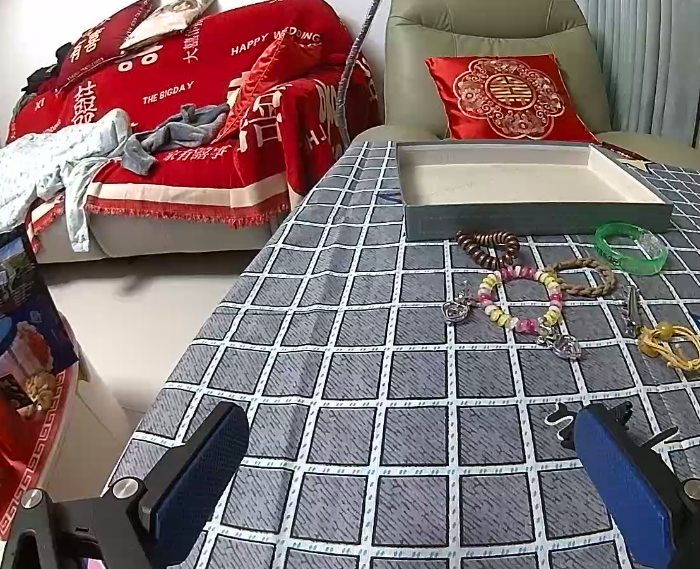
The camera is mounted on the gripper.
How much distance separates the camera from pixel (x=313, y=76) in cm? Reply in plain English.
Close to 118.1 cm.

Which of these is closer to the viewer: pixel (x=533, y=248) or pixel (x=347, y=513)? Reply in plain English.
It's pixel (x=347, y=513).

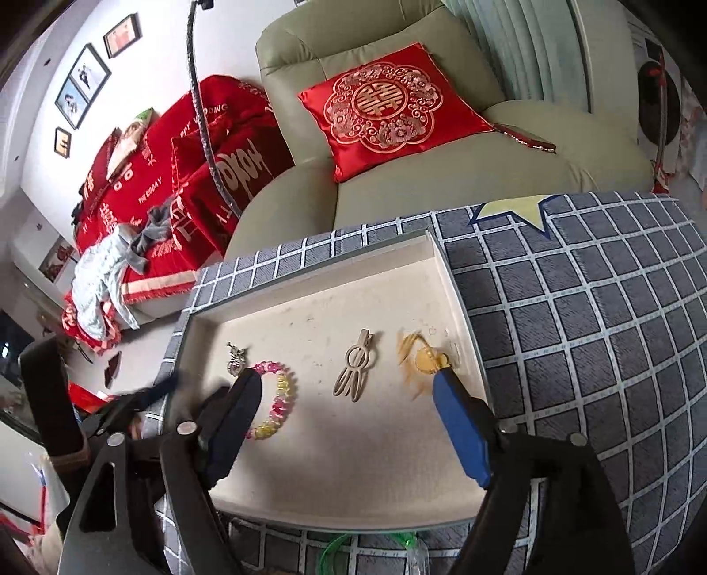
How much distance separates the camera from pixel (x=208, y=362) in cm? Reply in plain English.
Close to 28.4 cm.

Which of these is closer to the viewer: pixel (x=535, y=415) or pixel (x=310, y=440)? Reply in plain English.
It's pixel (x=535, y=415).

